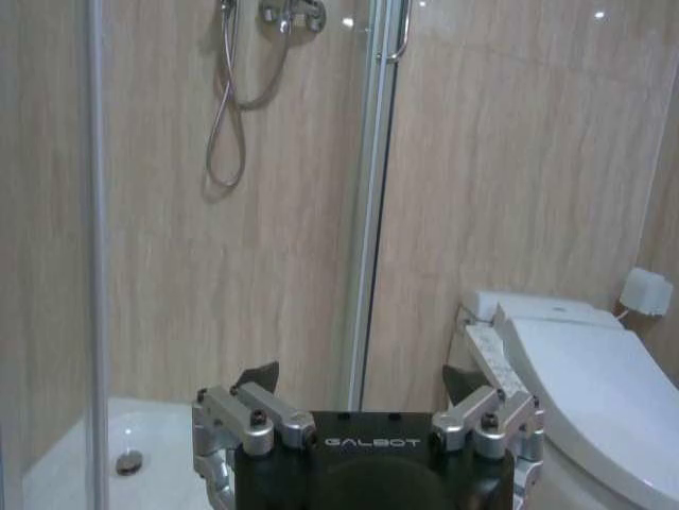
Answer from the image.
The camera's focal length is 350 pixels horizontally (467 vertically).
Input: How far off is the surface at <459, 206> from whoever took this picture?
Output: Its depth is about 127.7 centimeters.
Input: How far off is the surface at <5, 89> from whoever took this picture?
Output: Its depth is about 78.7 centimeters.
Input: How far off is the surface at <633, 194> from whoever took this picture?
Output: Its depth is about 134.6 centimeters.
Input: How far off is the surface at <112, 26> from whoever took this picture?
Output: Its depth is about 108.4 centimeters.
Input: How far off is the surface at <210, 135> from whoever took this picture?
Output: Its depth is about 115.1 centimeters.
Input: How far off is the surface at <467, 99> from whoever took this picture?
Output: Its depth is about 123.7 centimeters.
